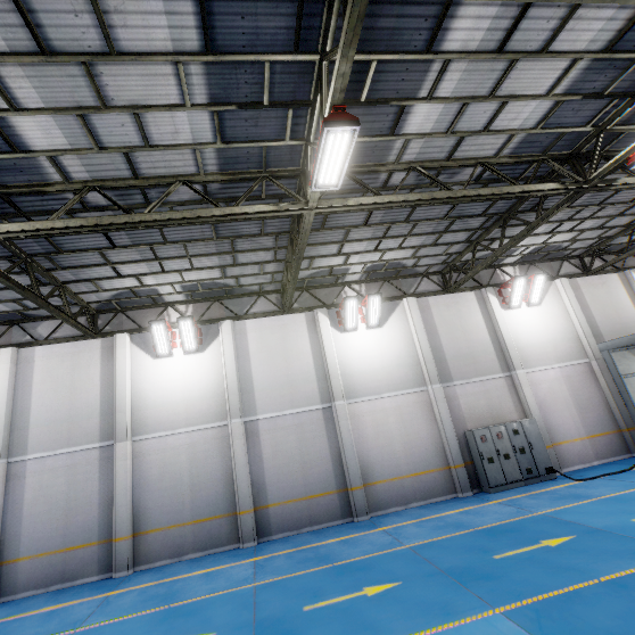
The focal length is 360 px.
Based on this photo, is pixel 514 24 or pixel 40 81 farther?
pixel 514 24

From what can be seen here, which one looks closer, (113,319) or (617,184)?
(617,184)

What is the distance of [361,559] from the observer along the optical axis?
9643mm

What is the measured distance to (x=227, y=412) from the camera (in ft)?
45.5

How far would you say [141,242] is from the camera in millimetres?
10340

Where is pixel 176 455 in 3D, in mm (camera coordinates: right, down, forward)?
(-5081, 4931, 13131)

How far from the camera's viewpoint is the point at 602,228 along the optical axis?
15864 millimetres

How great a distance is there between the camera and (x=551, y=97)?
26.1 feet

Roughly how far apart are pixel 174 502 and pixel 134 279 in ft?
25.7

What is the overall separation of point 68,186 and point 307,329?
986 cm

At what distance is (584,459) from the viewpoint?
51.0 feet

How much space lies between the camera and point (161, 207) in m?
9.00

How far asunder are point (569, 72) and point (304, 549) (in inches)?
538

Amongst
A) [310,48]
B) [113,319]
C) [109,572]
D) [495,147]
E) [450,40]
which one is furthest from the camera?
[113,319]

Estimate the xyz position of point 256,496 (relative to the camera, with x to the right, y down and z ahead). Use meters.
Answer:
(-2.20, 6.32, 13.16)

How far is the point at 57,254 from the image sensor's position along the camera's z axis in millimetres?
9935

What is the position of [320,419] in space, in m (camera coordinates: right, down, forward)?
(0.07, 3.90, 14.33)

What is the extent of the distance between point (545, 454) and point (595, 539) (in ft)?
22.3

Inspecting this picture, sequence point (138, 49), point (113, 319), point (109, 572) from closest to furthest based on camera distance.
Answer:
point (138, 49), point (109, 572), point (113, 319)

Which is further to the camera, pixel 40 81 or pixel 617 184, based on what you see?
pixel 617 184

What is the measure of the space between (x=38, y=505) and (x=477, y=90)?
17265 millimetres

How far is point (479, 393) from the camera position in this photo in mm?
15704

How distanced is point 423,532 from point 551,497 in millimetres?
4491
